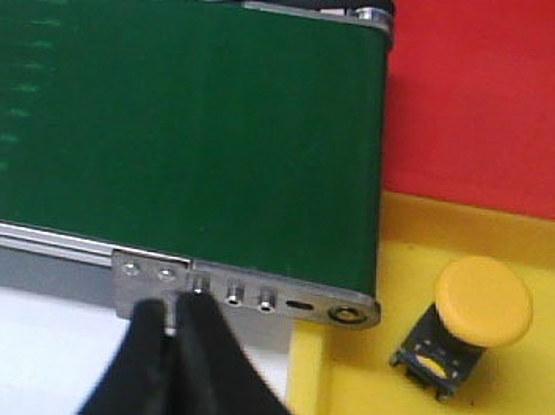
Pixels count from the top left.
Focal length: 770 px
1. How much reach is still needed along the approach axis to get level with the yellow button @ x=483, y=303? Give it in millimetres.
170 mm
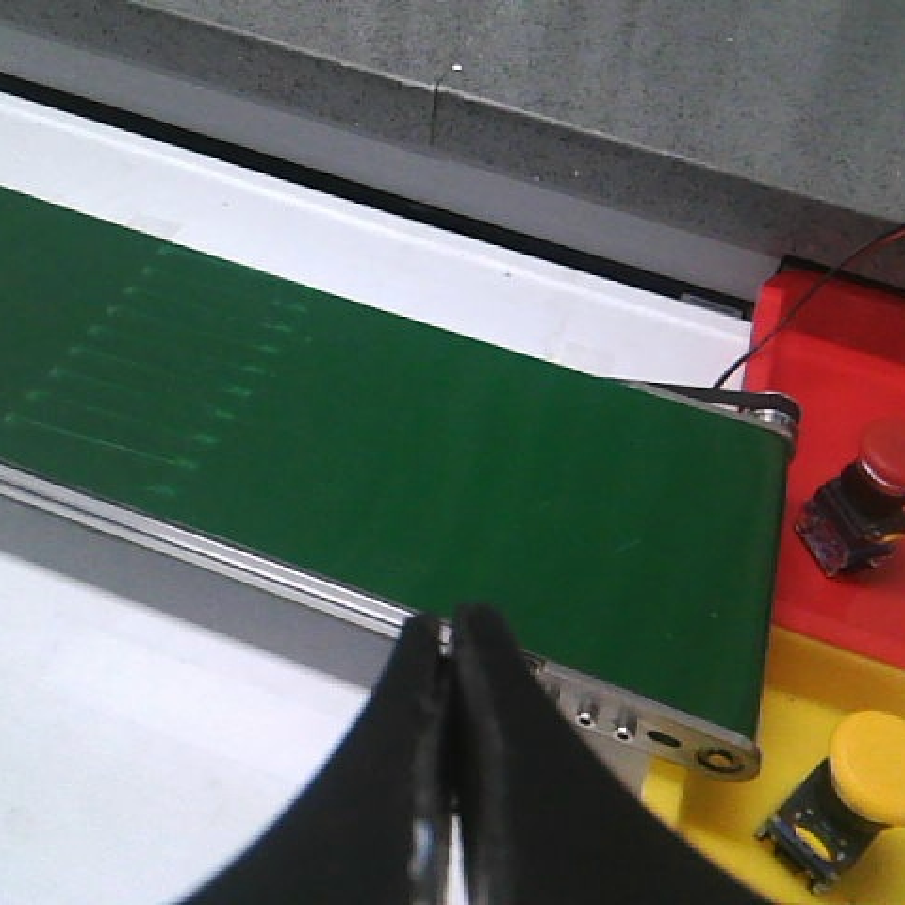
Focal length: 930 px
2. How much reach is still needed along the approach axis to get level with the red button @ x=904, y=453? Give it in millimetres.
278 mm
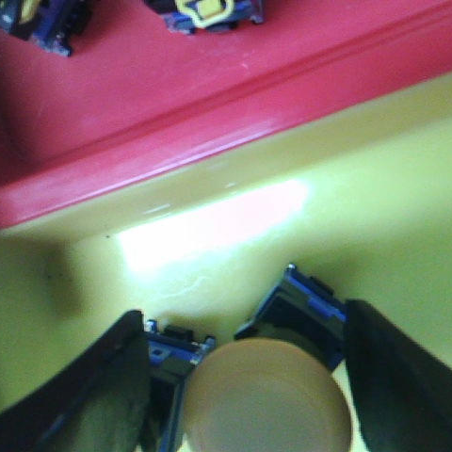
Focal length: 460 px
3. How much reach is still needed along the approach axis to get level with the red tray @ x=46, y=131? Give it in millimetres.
91 mm
